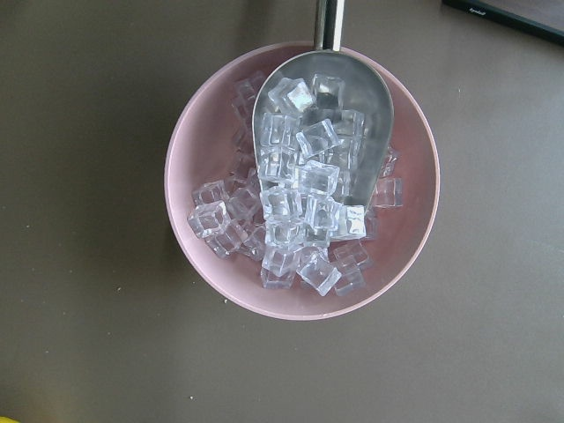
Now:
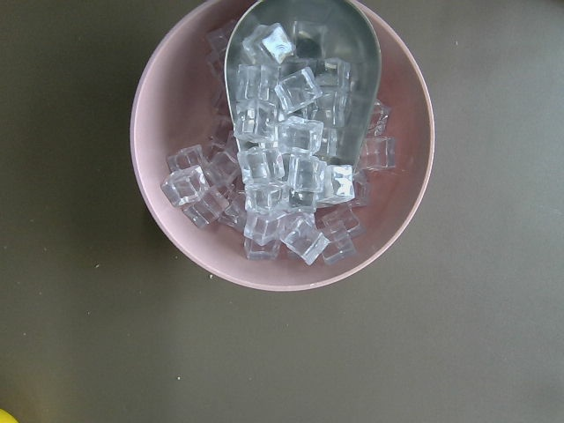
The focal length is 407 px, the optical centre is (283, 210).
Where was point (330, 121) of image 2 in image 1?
[345, 165]
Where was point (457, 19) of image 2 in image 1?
[460, 69]
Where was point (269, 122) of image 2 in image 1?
[289, 164]
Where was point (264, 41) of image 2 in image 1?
[289, 94]
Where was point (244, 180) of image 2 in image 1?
[265, 216]
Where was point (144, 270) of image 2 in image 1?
[163, 293]
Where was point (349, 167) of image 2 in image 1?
[361, 207]
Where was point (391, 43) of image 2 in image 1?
[402, 97]
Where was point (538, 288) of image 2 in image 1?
[533, 319]
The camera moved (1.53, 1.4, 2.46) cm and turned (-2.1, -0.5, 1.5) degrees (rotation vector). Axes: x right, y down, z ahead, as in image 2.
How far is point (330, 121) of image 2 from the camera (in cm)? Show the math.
In image 1: (345, 165)
Lens distortion: small
Without the rotation = (345, 165) rotated by (2.1, 0.5, -1.5) degrees = (348, 148)
Shift in y = 148 - 121 = 27 px
Pixels from centre = 148 - 210 = -62 px
Depth = (focal length * move down - pixels from centre * move ahead) / shift = (407 * 1.4 - (-62) * 2.46) / 27 = (569.8 - (-152.52)) / 27 = 722.32 / 27 = 26.8 cm
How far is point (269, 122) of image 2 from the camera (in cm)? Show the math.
In image 1: (289, 164)
Lens distortion: small
Without the rotation = (289, 164) rotated by (2.1, 0.5, -1.5) degrees = (291, 149)
Shift in y = 149 - 122 = 27 px
Pixels from centre = 149 - 210 = -61 px
Depth = (focal length * move down - pixels from centre * move ahead) / shift = (407 * 1.4 - (-61) * 2.46) / 27 = (569.8 - (-150.06)) / 27 = 719.86 / 27 = 26.7 cm
